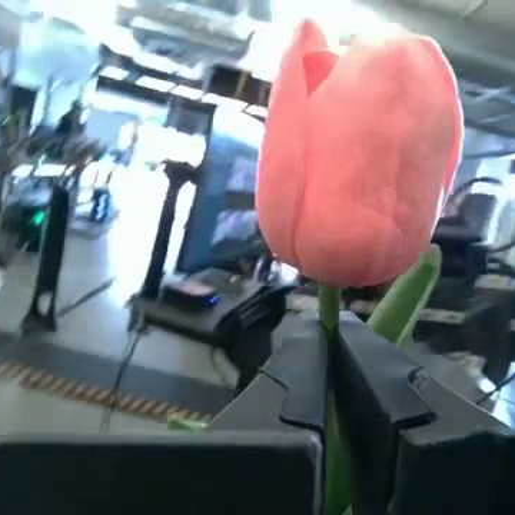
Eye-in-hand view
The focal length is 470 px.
[request] Is the red tulip's width under 2 centimetres?
[reply] No.
[request] Checking: how far is the red tulip from my camera right now? A rough figure will do. Say it as you would aloud.
[reply] Nine centimetres.
